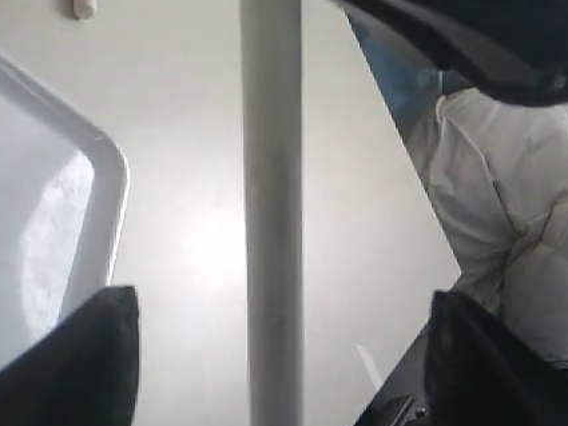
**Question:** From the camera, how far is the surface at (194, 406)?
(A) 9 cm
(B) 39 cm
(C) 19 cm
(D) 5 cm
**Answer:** (B)

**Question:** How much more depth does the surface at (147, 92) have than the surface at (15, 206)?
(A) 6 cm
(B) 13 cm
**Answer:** (B)

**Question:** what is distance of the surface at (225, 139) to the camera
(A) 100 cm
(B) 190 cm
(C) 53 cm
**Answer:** (C)

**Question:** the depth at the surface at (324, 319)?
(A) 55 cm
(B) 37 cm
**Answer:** (A)

